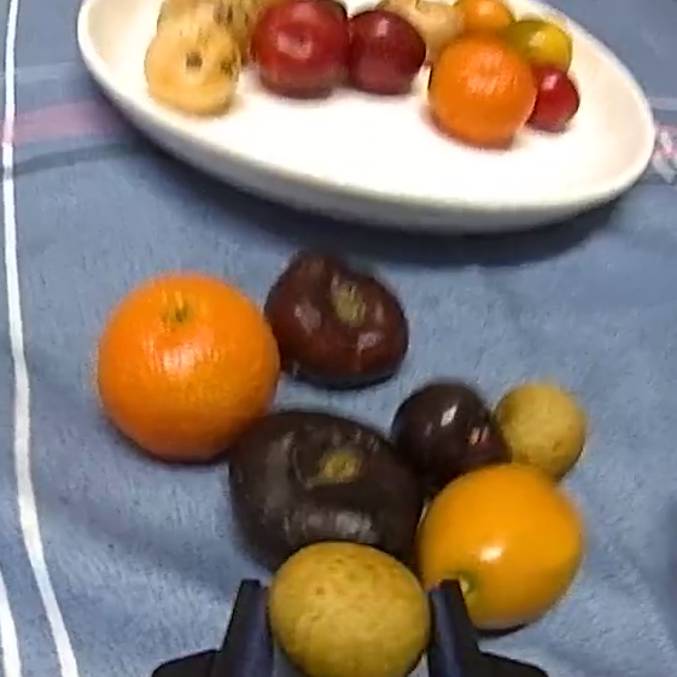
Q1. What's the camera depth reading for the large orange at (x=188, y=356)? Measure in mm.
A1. I'd say 168 mm.

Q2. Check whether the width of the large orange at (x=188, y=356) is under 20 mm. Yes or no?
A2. No.

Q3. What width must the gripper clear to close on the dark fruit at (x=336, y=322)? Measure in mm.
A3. I'd put it at 42 mm.

